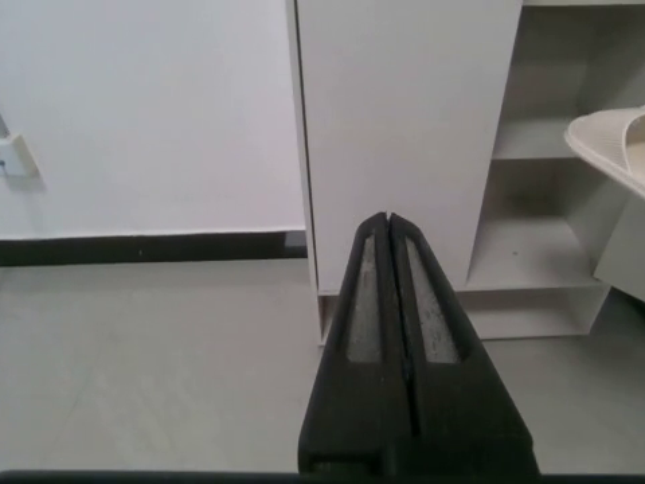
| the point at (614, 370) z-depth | 690 mm |
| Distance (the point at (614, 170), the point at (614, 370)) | 506 mm |
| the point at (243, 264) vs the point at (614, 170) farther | the point at (243, 264) |
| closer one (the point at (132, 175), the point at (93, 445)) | the point at (93, 445) |
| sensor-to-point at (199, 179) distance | 811 mm |
